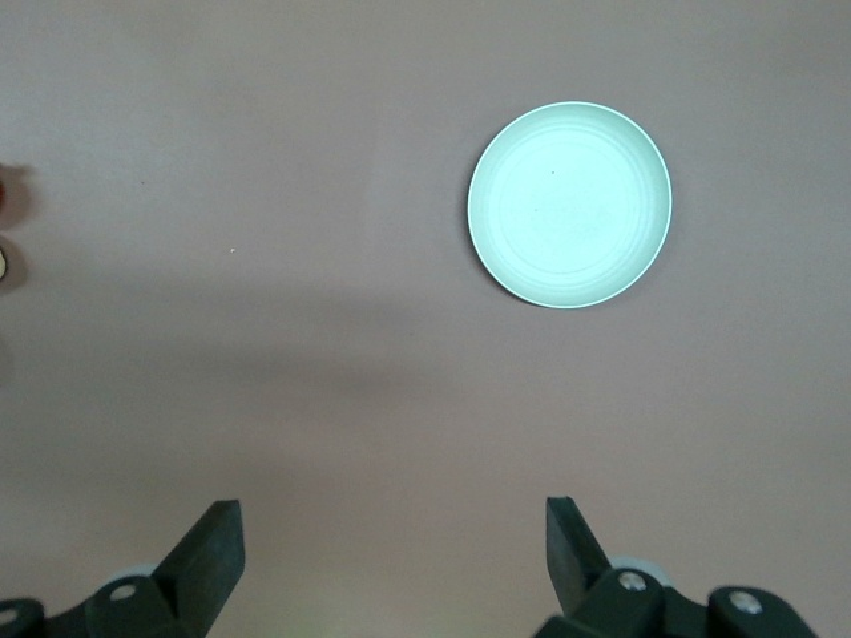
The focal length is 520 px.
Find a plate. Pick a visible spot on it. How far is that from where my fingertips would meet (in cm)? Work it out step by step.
Where the fingertips would meet: pixel (394, 508), depth ≈ 16.4 cm
Plate: pixel (568, 205), depth ≈ 58.3 cm
Ahead = object depth − fingertip depth = 58.3 − 16.4 = 41.9 cm
Right of the fingertips ≈ 16.9 cm
Down from the fingertips ≈ -19.1 cm
Total distance = √(ahead² + right² + down²) = √(41.9² + 16.9² + (-19.1)²) = 49.1 cm
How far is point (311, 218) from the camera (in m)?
0.601
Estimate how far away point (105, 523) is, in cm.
67.3
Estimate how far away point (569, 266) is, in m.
0.592
